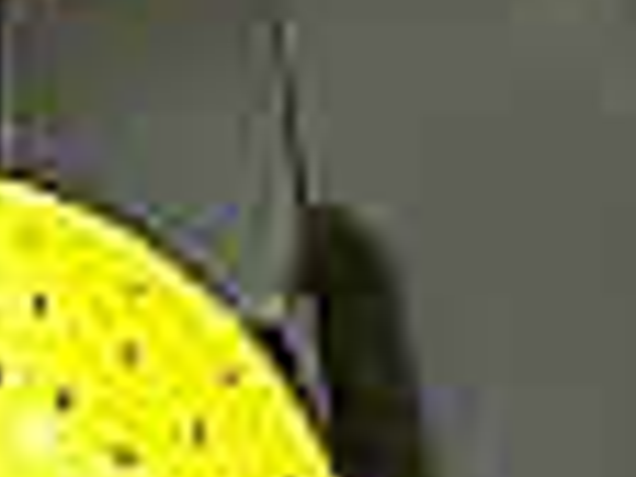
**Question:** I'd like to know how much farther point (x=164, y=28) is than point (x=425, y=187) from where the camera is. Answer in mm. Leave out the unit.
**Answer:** 110

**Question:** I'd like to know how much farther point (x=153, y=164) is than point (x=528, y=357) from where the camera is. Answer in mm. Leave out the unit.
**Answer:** 110

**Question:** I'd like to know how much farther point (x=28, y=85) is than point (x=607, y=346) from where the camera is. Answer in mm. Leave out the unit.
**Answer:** 166

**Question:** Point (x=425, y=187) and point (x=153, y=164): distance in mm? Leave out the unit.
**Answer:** 155

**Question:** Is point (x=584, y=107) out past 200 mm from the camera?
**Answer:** yes

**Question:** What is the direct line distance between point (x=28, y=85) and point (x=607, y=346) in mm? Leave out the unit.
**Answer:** 342

